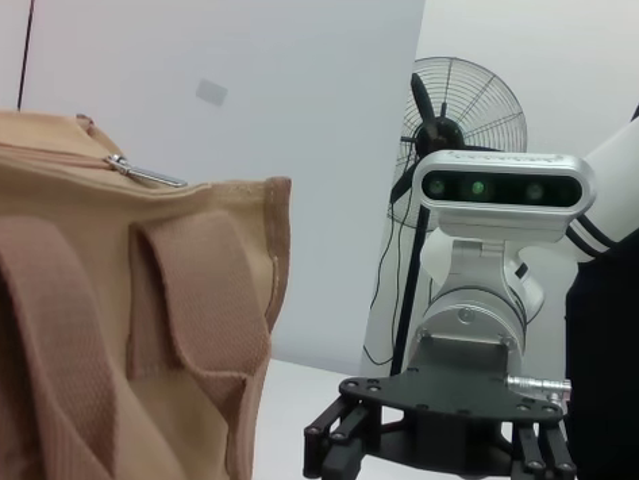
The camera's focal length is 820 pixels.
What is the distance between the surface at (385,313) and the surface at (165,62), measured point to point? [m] 2.10
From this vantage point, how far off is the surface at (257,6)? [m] 0.86
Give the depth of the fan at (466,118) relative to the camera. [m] 2.62
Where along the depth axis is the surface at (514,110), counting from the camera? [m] 2.60
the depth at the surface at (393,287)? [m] 2.87
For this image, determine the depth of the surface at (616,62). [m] 2.47
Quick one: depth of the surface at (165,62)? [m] 0.87
